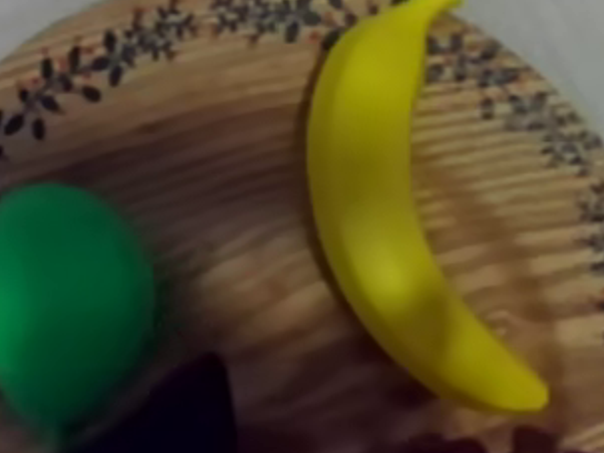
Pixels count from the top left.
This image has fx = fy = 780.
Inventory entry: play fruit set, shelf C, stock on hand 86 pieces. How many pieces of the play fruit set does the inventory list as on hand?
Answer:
The inventory lists 86 pieces on hand.
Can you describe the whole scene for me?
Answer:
A yellow banana, which looks like a toy, lies on a round wooden surface with a decorated rim. A rounded green object sits at the left, and a dark shape pokes in at the bottom. The picture is somewhat blurry.
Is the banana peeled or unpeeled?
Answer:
The banana is unpeeled.
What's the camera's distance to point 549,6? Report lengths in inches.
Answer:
~11.7 in.
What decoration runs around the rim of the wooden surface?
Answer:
Dark leafy sprigs with small red dots
